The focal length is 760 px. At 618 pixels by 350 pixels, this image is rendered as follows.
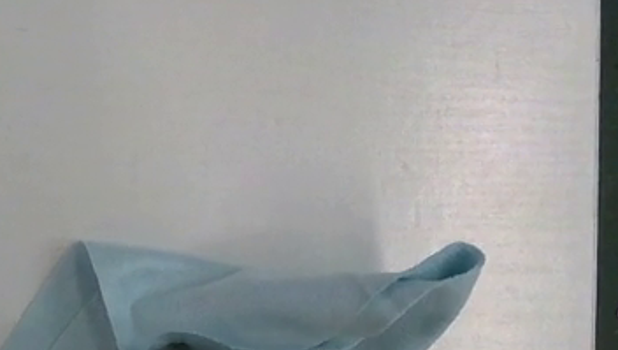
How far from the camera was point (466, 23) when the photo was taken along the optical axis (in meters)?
0.174

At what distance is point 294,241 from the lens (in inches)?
6.51

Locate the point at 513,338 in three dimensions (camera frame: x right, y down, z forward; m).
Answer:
(0.046, 0.037, 0.171)

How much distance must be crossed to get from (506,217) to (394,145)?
30 millimetres

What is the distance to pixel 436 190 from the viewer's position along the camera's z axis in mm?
171

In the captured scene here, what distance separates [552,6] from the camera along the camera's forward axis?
0.581 ft

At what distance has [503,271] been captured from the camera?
0.172m

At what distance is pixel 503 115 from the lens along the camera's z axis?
0.571ft

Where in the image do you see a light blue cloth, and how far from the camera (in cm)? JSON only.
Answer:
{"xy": [265, 310], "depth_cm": 16.1}

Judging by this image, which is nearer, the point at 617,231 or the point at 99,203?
the point at 99,203

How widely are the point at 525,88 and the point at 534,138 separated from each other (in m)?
0.011

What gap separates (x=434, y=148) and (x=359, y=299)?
3.7 cm

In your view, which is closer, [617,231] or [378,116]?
[378,116]

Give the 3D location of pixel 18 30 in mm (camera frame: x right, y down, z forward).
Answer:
(-61, -30, 160)

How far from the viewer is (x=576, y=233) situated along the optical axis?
0.175 meters

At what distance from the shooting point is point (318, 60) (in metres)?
0.169

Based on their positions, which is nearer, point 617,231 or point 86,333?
point 86,333

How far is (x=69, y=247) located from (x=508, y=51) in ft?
0.345
